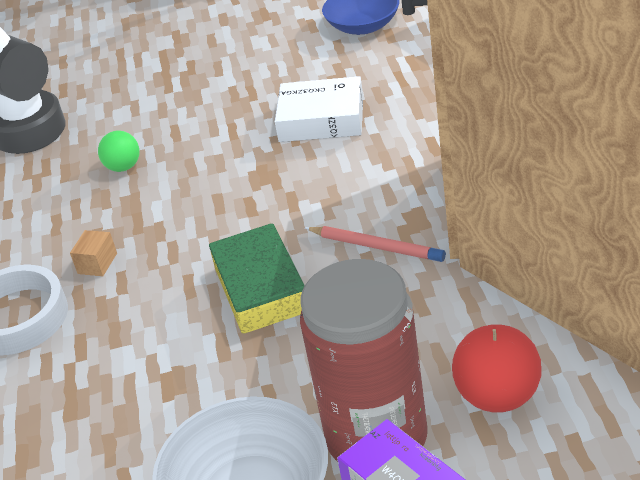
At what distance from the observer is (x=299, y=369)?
0.924 meters

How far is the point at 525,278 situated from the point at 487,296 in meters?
0.047

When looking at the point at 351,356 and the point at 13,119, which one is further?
the point at 13,119

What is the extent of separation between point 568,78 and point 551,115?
0.130 ft

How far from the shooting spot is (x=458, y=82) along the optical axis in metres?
0.855

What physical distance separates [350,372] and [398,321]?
0.157 ft

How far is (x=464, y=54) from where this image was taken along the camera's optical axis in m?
0.831

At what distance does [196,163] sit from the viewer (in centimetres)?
116.8

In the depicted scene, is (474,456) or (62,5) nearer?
(474,456)

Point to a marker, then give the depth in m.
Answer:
(380, 243), 1.016 m

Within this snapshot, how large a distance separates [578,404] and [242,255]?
32.0cm

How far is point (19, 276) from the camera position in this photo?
3.413 feet

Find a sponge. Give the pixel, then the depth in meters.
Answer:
(258, 277), 0.970 meters

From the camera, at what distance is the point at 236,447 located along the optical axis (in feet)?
2.818

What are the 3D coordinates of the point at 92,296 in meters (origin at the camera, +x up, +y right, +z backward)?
(-0.052, -0.209, -1.031)

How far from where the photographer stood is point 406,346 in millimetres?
763

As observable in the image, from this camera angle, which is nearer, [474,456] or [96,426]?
[474,456]

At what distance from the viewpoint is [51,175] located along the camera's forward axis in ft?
3.902

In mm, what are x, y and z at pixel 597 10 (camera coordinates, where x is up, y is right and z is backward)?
(145, 175, -707)
